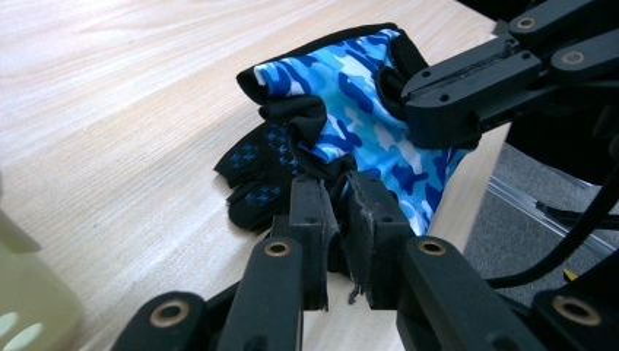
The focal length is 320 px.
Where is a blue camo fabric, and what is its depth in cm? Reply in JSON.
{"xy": [332, 73], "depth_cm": 11.3}
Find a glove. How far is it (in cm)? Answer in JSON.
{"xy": [260, 164], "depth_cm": 15.7}
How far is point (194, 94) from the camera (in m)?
0.189
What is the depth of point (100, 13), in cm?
21.1
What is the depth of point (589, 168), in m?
1.081
